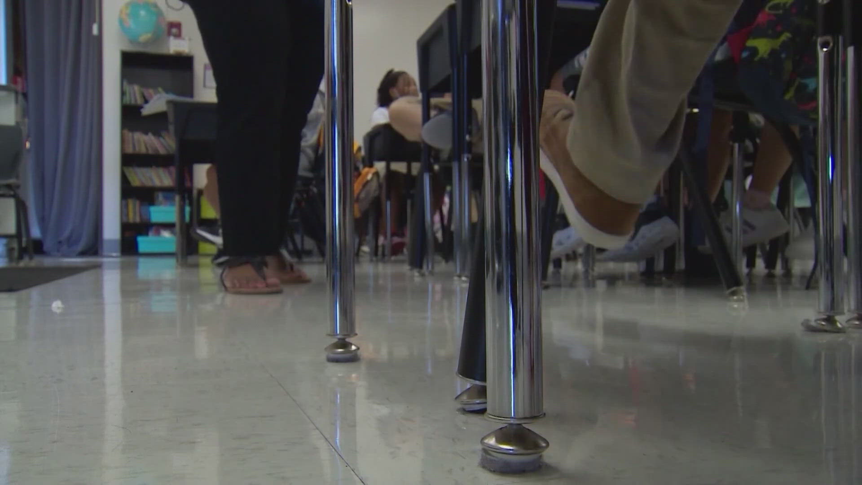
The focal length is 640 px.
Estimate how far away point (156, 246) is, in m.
5.090
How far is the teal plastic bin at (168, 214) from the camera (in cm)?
519.1
